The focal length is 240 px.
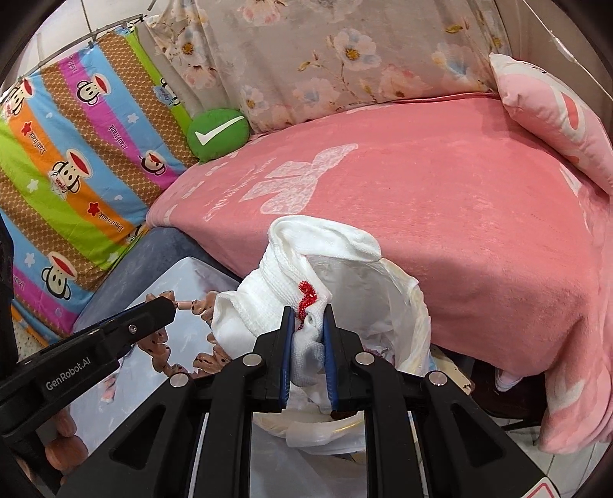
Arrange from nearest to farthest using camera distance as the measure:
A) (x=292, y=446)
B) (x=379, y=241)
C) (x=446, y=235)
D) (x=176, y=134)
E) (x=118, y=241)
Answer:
(x=292, y=446) < (x=446, y=235) < (x=379, y=241) < (x=118, y=241) < (x=176, y=134)

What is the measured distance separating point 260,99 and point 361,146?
717 millimetres

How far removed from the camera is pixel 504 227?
8.09 inches

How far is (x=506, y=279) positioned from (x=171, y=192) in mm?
1209

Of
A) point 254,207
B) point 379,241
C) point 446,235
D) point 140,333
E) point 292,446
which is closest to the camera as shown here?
point 140,333

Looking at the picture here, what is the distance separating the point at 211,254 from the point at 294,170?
38.1 cm

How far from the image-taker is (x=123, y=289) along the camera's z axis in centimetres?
64.6

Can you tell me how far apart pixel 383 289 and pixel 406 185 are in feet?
0.526

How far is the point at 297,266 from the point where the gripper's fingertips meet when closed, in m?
0.033

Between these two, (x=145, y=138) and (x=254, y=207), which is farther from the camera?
(x=145, y=138)

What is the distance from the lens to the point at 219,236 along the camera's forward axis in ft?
1.742

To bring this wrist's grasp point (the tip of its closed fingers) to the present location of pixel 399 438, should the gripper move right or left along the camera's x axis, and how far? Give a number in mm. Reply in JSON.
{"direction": "right", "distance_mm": 21}

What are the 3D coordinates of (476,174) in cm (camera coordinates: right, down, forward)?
(25.4, -12.7, 27.7)

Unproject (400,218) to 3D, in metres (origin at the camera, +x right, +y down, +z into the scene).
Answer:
(0.120, -0.051, 0.288)

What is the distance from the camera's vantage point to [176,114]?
957 millimetres

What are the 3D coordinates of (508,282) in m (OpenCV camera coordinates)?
(0.211, 0.025, 0.184)

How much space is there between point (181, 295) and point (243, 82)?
96.8 centimetres

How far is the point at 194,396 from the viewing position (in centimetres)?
6.1

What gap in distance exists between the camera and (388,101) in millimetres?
688

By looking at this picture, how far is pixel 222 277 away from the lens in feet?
1.886

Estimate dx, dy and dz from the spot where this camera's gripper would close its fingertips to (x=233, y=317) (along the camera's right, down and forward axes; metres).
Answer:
(-0.044, -0.002, 0.001)

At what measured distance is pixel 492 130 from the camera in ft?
1.072

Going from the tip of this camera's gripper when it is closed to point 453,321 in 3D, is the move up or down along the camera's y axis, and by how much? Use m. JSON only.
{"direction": "down", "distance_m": 0.051}

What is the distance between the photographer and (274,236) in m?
0.140

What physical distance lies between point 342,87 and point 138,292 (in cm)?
103.6

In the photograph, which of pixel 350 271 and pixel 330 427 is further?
pixel 350 271

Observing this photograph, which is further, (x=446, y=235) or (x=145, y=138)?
(x=145, y=138)
